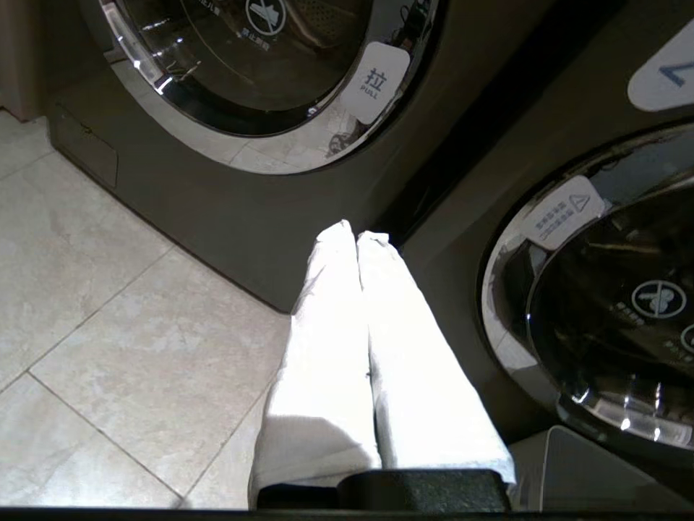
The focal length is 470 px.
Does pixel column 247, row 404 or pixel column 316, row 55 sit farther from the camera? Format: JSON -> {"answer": "pixel column 247, row 404"}
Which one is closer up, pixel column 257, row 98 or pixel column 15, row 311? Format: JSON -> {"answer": "pixel column 257, row 98"}
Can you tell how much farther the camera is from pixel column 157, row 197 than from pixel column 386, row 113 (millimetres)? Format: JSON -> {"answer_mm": 333}
